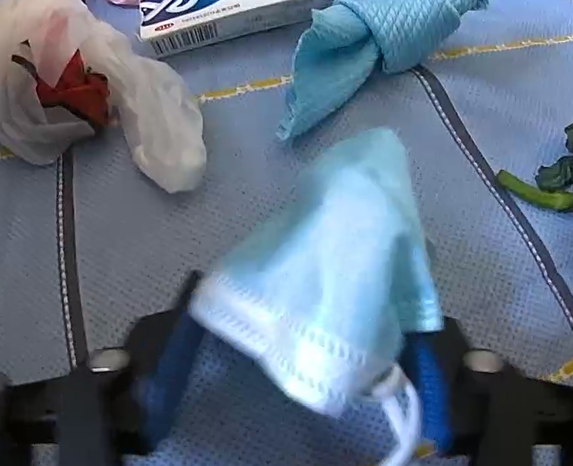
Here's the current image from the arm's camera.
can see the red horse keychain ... no
mask in view ... yes
